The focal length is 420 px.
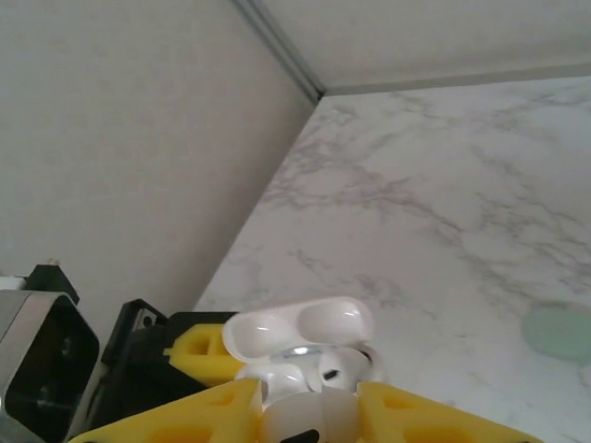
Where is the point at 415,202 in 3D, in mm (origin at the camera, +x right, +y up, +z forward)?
(162, 25, 564)

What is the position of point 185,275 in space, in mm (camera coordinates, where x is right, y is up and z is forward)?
(-204, -101, 784)

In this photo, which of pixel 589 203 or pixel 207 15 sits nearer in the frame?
pixel 589 203

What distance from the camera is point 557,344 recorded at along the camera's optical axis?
0.371 metres

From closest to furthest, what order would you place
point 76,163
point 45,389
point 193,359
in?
point 45,389, point 193,359, point 76,163

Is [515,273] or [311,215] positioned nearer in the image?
[515,273]

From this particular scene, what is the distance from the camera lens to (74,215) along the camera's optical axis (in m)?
0.638

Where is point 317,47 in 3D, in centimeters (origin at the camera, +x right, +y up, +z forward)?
(4.2, 32.6, 79.8)

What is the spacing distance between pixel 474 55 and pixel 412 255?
0.329m

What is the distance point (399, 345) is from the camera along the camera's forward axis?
0.465 metres

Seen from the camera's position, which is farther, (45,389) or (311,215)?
(311,215)

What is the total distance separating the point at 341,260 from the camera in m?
0.587

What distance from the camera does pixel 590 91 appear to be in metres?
0.492

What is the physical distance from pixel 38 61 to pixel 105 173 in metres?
0.172

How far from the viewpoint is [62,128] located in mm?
611

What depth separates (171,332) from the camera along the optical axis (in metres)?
0.189

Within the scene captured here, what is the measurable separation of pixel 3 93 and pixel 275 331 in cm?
58.2

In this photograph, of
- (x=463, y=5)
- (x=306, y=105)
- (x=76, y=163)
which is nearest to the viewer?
(x=463, y=5)

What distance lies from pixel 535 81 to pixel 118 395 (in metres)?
0.601

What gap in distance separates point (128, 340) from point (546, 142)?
50.3cm

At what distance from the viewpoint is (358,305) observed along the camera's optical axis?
156 mm

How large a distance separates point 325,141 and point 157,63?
1.008ft

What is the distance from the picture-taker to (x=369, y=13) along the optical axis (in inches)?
25.89
